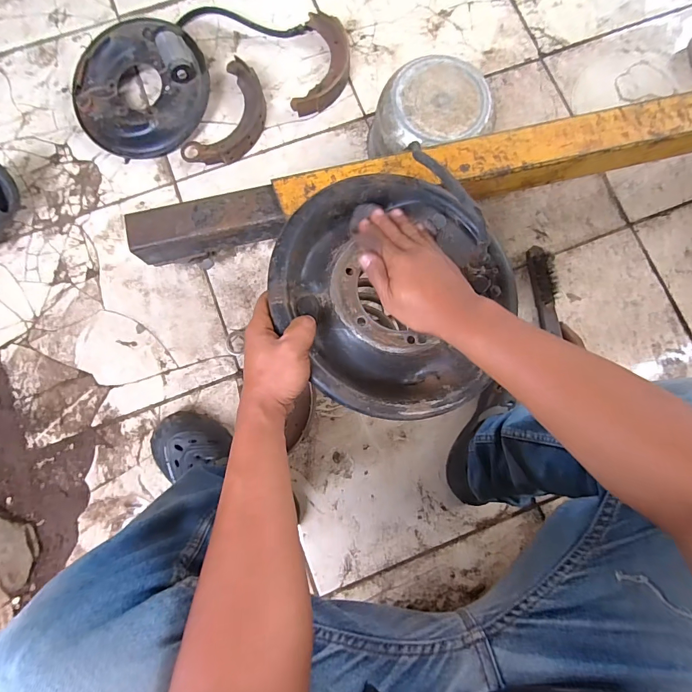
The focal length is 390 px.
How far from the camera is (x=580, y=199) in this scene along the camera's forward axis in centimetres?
76.0

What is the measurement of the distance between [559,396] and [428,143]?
1.663ft

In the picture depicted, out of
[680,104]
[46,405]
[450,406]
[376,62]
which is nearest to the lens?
[450,406]

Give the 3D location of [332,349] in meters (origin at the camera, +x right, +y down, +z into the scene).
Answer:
(-0.014, 0.004, 0.404)

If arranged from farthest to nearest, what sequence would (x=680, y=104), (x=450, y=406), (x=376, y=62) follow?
(x=376, y=62) > (x=680, y=104) > (x=450, y=406)

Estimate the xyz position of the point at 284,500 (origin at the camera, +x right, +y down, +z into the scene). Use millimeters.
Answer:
(-50, 127, 321)

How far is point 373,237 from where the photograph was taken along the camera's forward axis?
0.409 metres

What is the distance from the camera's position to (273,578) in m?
0.275

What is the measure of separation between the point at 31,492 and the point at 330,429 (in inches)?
20.67

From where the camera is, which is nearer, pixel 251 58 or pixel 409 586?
pixel 409 586

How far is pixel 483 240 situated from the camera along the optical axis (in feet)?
1.332

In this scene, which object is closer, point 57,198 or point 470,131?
point 470,131

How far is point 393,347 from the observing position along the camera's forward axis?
0.408m

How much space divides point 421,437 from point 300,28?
2.791ft

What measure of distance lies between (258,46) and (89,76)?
32.9 cm

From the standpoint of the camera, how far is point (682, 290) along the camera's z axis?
2.395 ft

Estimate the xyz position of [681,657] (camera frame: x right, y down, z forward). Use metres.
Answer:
(0.239, 0.222, 0.275)

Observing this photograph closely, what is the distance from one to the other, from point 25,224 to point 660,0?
1.359 m

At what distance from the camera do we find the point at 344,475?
681 mm

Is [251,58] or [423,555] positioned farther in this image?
[251,58]

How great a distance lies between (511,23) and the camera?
0.798 meters

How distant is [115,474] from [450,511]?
58.6cm

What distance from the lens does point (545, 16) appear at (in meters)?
0.805
